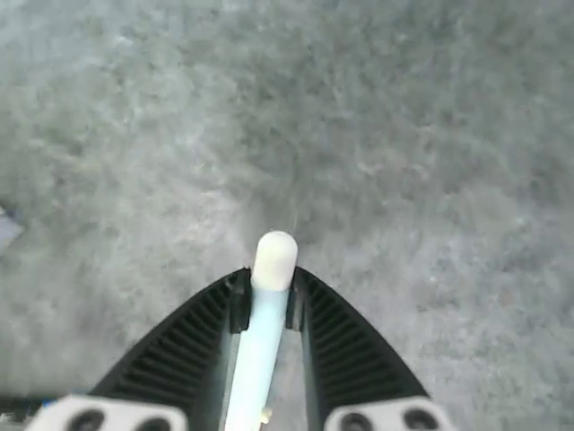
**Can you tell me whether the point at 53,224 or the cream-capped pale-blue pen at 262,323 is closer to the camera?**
The cream-capped pale-blue pen at 262,323

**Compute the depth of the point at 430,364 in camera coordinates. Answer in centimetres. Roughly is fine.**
15 cm

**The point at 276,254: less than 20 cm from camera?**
Yes

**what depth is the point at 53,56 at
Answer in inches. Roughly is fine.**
5 in

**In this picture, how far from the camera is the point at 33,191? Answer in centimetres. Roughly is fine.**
15 cm

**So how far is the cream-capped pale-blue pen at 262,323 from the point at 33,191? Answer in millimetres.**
96 mm

